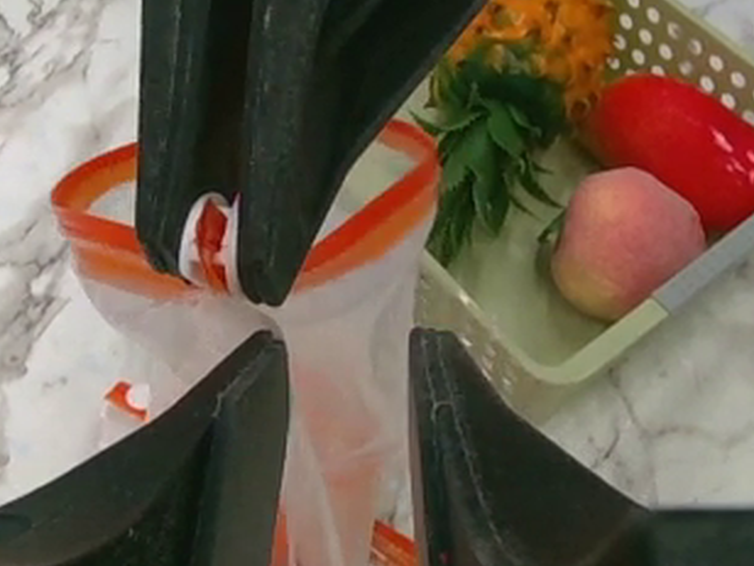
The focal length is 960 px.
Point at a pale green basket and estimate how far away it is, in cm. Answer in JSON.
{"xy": [539, 368], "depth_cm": 38.8}
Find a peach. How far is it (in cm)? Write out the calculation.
Position in the image: (632, 231)
Edges: (555, 288), (672, 191)
Size in the image = sqrt((672 - 555)^2 + (288 - 191)^2) = 152 px
Actual size: about 7.2 cm
Distance = focal length * actual size / size in the image = 960 * 7.2 / 152 = 45.5 cm
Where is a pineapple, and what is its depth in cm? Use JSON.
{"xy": [517, 79], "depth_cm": 47.9}
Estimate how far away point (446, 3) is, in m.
0.174
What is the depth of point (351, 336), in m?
0.180
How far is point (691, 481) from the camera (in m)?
0.448
